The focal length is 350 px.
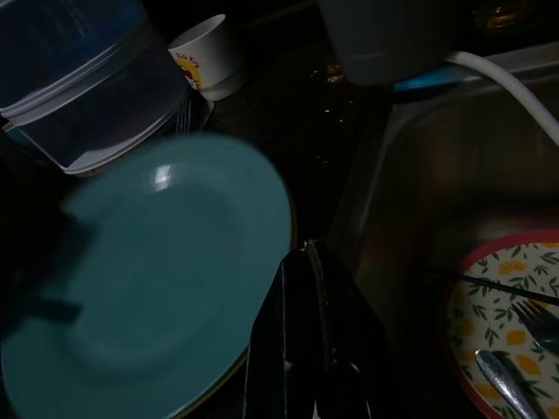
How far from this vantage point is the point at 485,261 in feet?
1.221

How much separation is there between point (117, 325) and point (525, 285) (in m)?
0.363

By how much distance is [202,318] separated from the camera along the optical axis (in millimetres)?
187

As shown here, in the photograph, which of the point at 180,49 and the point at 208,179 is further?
the point at 180,49

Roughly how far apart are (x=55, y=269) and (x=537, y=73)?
16.78 inches

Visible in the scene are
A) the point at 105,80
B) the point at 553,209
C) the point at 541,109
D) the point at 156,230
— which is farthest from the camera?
the point at 105,80

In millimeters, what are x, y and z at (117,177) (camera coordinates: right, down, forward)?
(-142, -20, 310)

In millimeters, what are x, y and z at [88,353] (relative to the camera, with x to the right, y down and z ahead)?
(-108, 88, 200)

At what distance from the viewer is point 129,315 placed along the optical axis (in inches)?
8.26

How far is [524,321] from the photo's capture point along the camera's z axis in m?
0.318

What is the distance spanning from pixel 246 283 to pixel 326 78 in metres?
0.284

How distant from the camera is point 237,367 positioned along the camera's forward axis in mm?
149

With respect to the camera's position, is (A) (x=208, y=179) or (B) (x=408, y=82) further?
(B) (x=408, y=82)

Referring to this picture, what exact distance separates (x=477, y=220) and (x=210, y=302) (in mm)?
333

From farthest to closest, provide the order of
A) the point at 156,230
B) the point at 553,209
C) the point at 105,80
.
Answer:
1. the point at 105,80
2. the point at 553,209
3. the point at 156,230

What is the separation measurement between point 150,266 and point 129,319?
3.6 centimetres

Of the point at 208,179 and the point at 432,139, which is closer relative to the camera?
the point at 208,179

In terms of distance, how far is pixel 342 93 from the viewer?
1.157 feet

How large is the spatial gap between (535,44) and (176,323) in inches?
14.15

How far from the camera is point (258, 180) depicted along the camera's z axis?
0.222 metres

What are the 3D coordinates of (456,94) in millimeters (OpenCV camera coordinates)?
(165, -97, 325)

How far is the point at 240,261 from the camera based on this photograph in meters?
0.197

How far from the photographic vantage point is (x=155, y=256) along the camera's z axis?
235 mm
